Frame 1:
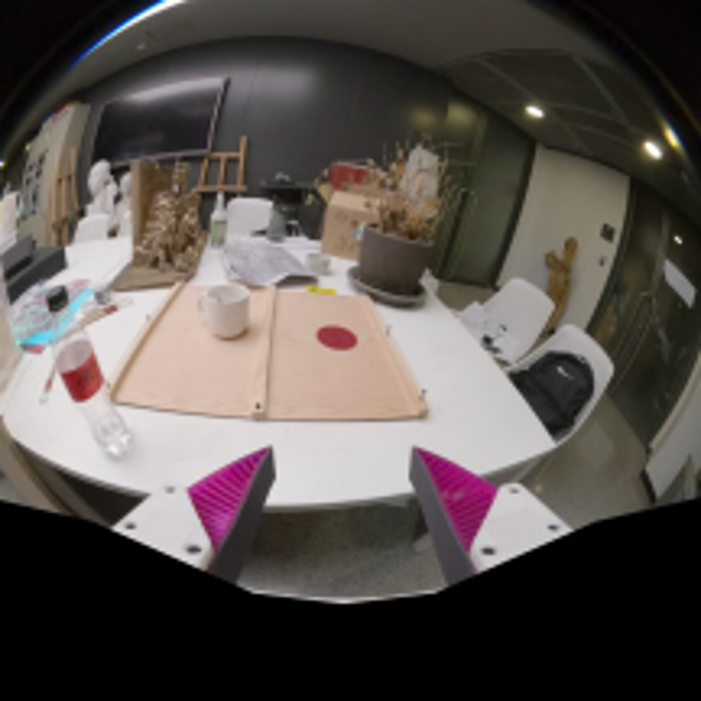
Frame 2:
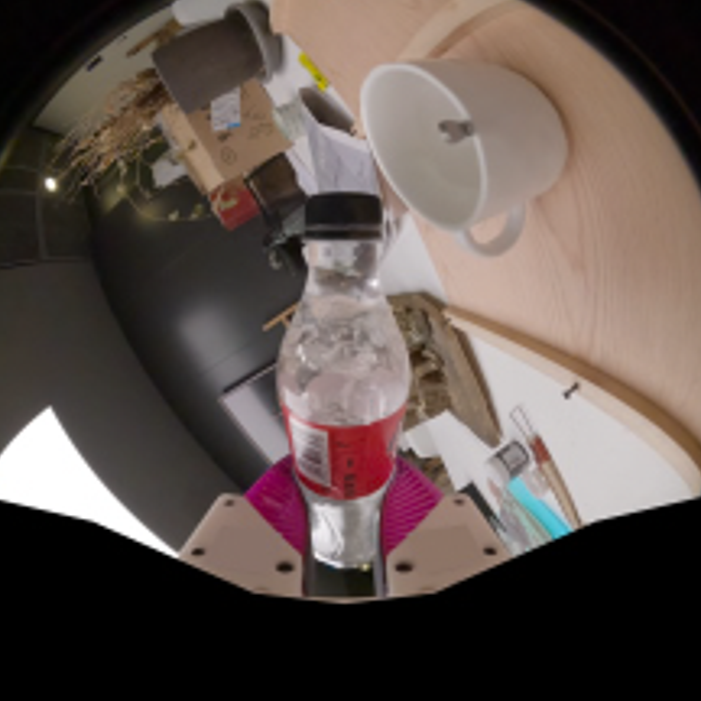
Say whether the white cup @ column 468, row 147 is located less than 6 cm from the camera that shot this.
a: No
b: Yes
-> a
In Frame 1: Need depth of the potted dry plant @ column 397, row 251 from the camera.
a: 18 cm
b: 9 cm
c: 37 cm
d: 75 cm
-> d
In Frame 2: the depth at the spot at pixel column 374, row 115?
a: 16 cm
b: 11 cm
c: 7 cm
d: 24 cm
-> b
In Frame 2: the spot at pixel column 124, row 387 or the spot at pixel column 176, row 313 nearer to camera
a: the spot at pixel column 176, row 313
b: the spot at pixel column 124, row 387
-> b
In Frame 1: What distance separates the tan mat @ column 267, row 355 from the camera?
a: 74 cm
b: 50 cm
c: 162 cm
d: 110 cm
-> b
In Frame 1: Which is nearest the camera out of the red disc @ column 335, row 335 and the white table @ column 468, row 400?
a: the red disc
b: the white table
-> b
